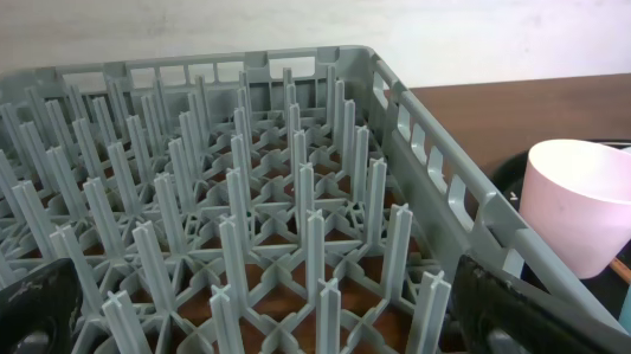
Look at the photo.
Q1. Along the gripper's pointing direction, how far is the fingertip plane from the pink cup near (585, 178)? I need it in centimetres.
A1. 18.1 cm

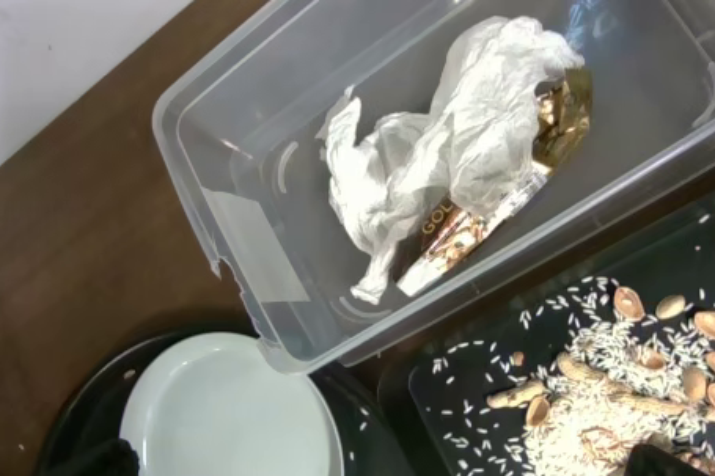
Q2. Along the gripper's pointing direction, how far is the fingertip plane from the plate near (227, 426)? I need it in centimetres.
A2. 23.2 cm

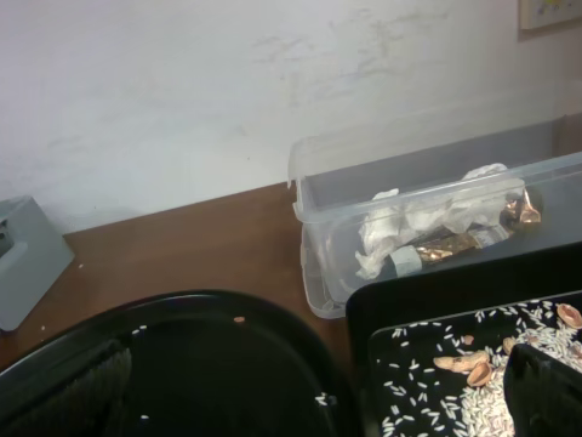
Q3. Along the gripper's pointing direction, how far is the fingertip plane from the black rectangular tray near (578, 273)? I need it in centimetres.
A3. 18.6 cm

